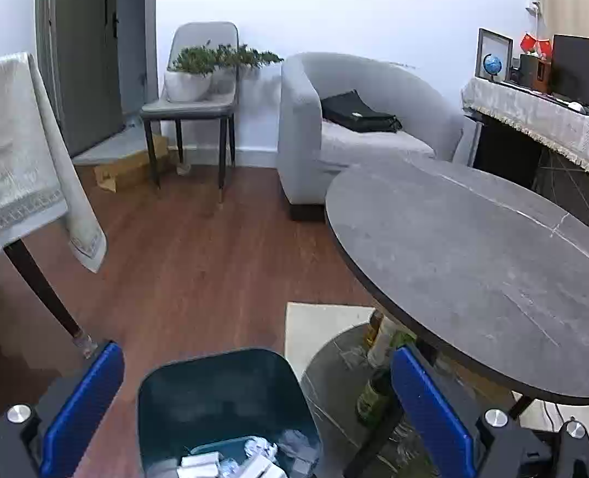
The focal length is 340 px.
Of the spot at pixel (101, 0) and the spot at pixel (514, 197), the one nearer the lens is the spot at pixel (514, 197).
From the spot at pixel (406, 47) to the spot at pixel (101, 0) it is 2.24m.
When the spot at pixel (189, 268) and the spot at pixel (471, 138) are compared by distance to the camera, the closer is the spot at pixel (189, 268).
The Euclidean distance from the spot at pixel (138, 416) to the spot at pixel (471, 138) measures 1.80m.
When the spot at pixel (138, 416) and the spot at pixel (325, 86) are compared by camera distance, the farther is the spot at pixel (325, 86).
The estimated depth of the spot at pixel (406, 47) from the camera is 1.51m.
